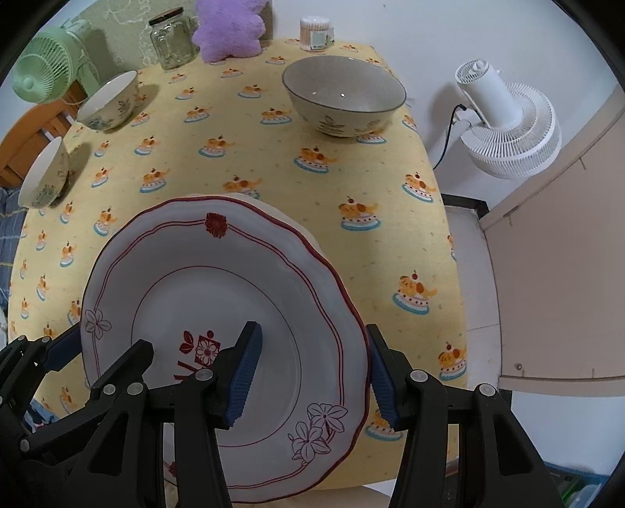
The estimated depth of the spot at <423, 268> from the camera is 205 mm.
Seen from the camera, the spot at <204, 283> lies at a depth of 124 mm.
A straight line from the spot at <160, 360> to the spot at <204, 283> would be 63 mm long.
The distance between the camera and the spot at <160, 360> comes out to 124 mm.
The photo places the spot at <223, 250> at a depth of 114 mm.
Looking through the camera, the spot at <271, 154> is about 232 mm away.
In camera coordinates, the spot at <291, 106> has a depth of 257 mm.
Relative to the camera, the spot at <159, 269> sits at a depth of 118 mm.
